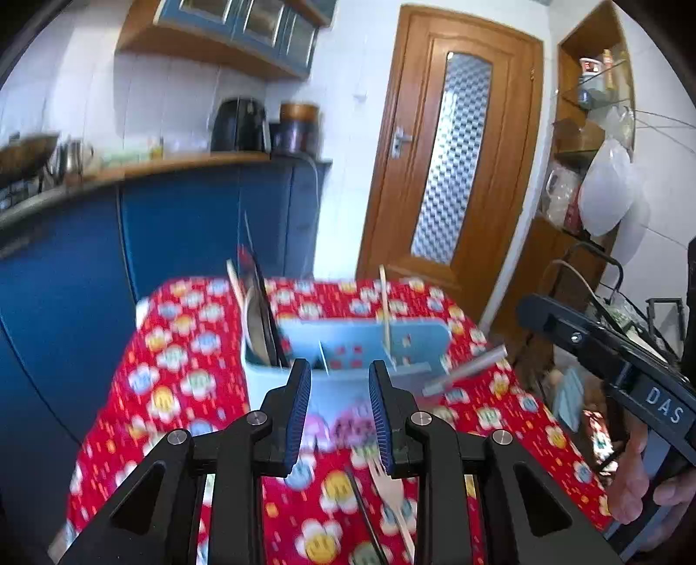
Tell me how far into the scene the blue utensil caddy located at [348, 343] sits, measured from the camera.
0.251 meters
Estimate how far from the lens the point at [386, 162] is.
1.350 meters
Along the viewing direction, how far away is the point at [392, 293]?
0.527 meters
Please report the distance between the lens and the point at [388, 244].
1.563 meters
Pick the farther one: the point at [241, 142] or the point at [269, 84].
the point at [269, 84]
